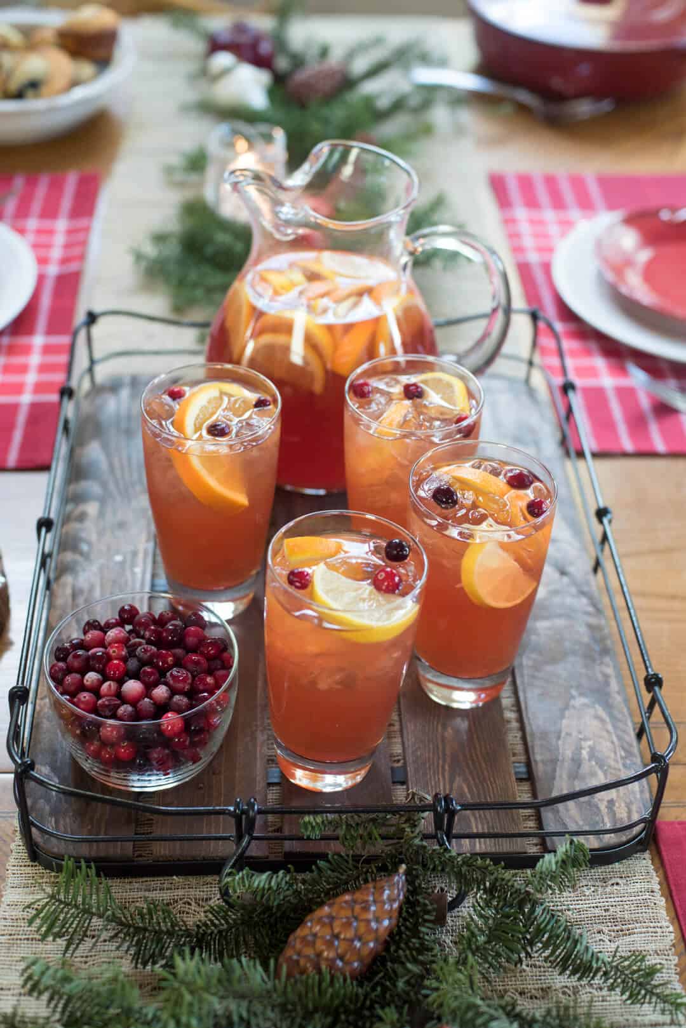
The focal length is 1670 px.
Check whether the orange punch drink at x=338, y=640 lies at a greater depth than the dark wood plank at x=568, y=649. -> no
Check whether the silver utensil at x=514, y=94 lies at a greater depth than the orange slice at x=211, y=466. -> yes
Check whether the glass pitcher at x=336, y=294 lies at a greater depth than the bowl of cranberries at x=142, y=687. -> yes
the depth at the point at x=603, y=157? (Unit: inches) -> That's 62.2 in.
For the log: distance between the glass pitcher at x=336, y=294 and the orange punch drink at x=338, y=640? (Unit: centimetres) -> Just about 26.8 cm.
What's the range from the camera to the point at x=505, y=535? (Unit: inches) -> Roughly 34.5 in from the viewpoint.
